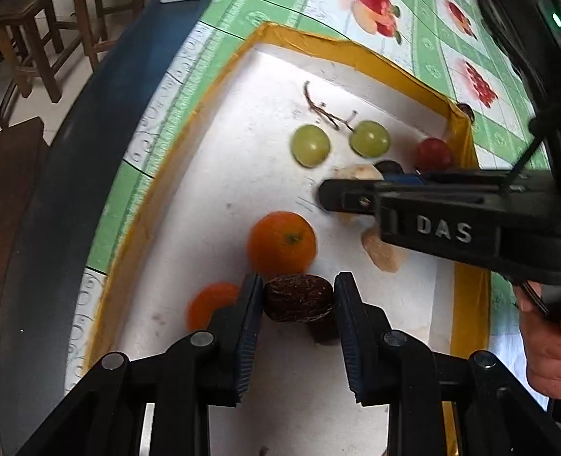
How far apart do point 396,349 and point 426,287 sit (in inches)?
5.43

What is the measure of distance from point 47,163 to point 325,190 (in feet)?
0.586

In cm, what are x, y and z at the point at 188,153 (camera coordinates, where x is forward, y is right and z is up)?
(15.6, -5.0, 4.0)

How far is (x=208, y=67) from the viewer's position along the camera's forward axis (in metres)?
0.187

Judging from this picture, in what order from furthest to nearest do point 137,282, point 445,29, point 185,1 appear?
1. point 445,29
2. point 185,1
3. point 137,282

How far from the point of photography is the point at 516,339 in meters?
0.200

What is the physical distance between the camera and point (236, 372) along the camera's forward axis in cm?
7.3

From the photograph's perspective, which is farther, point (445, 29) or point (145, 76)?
point (445, 29)

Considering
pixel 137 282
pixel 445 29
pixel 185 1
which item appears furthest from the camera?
pixel 445 29

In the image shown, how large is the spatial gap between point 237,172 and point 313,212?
5.2 cm

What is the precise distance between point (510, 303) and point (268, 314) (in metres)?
0.231

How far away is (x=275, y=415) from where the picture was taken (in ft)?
0.464

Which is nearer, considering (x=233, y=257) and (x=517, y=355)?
(x=233, y=257)

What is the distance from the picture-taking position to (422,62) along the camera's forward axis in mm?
290

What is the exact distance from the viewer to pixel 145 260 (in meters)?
0.144

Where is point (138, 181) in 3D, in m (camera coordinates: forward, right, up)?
(0.149, -0.077, 0.024)

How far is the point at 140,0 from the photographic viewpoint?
73.7 cm

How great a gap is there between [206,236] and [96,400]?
112 millimetres

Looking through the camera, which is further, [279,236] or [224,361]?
[279,236]

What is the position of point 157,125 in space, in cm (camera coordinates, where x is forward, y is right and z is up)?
(16.0, -7.3, 5.9)

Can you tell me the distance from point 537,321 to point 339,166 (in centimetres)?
15.4

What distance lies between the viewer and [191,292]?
0.495 ft

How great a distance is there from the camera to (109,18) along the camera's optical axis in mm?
999
